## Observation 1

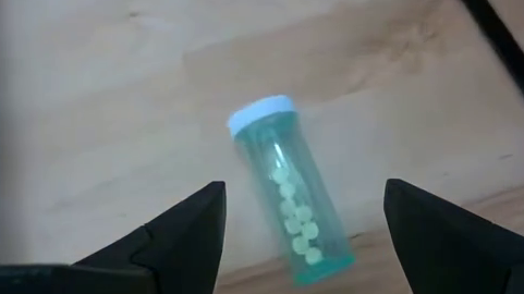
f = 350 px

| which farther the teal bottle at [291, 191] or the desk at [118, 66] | the desk |
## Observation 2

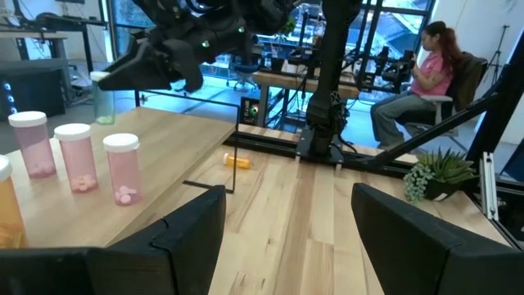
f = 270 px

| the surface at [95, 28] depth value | 356 cm |
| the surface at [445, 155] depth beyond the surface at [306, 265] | 17 cm |
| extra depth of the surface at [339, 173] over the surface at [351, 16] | 12 cm |
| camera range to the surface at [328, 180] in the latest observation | 62 cm |
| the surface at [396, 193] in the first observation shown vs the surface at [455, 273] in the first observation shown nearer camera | the surface at [455, 273] in the first observation shown |
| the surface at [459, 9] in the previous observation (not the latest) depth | 16 cm |
